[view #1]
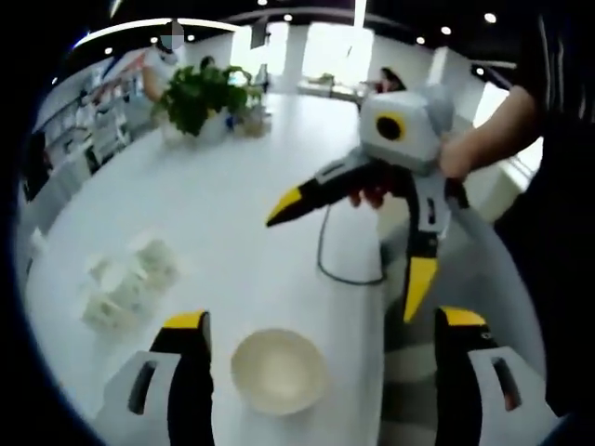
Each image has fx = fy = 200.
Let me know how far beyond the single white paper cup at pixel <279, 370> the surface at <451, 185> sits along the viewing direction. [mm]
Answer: About 44 mm
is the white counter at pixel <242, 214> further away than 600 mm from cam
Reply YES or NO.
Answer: NO
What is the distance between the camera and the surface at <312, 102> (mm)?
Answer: About 1266 mm
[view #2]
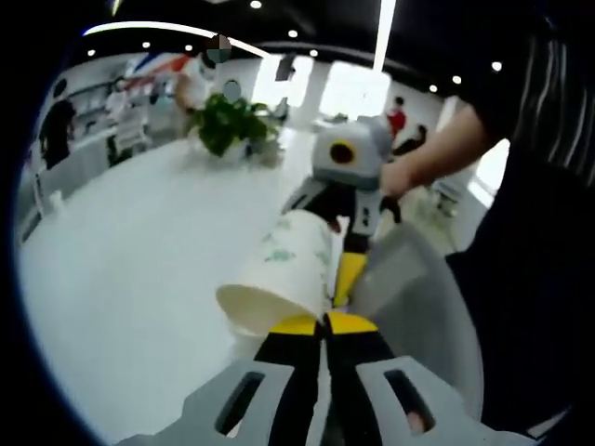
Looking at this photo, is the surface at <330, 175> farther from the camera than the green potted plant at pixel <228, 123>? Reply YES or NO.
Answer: NO
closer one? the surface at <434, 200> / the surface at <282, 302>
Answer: The surface at <282, 302>
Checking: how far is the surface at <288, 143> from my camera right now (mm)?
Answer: About 1287 mm
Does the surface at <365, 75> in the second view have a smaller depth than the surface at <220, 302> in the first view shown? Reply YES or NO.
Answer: NO
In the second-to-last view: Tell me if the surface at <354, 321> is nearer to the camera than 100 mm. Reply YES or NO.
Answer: NO
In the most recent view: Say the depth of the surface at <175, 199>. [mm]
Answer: About 483 mm
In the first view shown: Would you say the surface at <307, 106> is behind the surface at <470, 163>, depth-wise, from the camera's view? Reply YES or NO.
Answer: YES
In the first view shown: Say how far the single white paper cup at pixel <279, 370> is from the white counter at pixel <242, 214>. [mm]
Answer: About 297 mm
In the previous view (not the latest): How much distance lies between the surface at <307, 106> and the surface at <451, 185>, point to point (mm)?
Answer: About 1265 mm
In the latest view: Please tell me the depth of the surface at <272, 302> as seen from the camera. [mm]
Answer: About 98 mm
